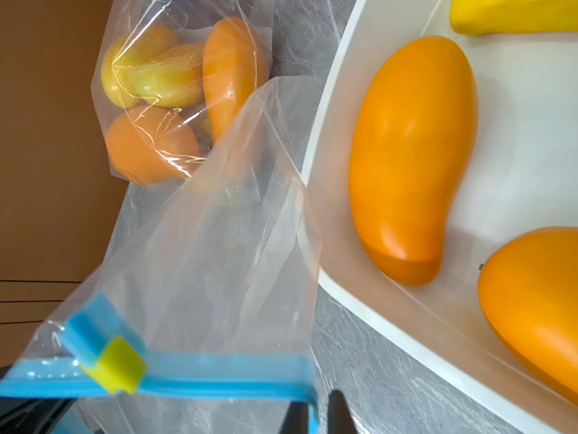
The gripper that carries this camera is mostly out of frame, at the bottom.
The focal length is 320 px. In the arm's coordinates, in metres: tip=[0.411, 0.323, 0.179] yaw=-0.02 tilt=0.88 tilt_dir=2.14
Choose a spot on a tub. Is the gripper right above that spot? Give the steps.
Tub: at (563, 156)
Where the gripper would land: (447, 350)
Gap right in the picture ≈ 0.082 m
Gap up in the picture ≈ 0.118 m
Picture right, in the arm's axes = (cos(yaw), sin(yaw)) = (cos(-0.02), sin(-0.02)) = (1.000, -0.020)
Picture up, in the arm's axes = (-sin(yaw), cos(yaw)) = (0.020, 1.000)
Move = gap right × picture right + gap up × picture up = 0.082 × (1.000, -0.020) + 0.118 × (0.020, 1.000) = (0.084, 0.116) m
Goal = tip + move = (0.411, 0.323) + (0.084, 0.116) = (0.495, 0.439) m
Distance to move = √(0.084² + 0.116²) = 0.143 m
Lined up (within 0.02 m)? 0.143 ≥ 0.02, so no
